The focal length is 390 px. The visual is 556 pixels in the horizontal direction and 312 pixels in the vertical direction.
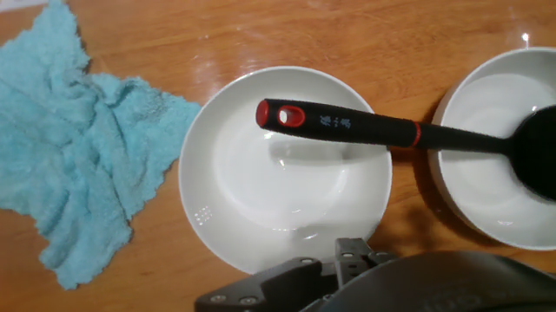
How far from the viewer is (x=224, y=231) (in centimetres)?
36.5

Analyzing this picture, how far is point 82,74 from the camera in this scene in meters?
0.39

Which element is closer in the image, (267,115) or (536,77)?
(267,115)

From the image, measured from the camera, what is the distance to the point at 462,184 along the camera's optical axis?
40.3 centimetres

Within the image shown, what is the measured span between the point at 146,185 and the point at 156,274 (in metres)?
0.09

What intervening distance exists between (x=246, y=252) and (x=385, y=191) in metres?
0.14

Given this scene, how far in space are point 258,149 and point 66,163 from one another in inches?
7.67

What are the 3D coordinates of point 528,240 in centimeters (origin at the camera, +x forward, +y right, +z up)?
(35.2, 21.9, -7.4)

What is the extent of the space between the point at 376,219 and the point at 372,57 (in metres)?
0.18

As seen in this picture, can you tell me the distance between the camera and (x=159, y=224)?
0.41 meters

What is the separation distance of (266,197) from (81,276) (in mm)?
208

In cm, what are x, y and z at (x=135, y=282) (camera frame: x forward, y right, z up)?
(41.2, -15.5, -13.1)

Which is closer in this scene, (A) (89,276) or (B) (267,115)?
(B) (267,115)

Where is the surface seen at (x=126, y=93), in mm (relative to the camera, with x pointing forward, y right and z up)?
(404, -161, 66)

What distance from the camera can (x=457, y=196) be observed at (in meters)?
0.40

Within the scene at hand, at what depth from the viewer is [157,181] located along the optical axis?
41.1 centimetres

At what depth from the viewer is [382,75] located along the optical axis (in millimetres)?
420

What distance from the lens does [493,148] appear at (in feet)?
1.19

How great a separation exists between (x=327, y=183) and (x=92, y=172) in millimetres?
238

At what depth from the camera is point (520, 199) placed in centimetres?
40.2

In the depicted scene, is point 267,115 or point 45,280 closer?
point 267,115
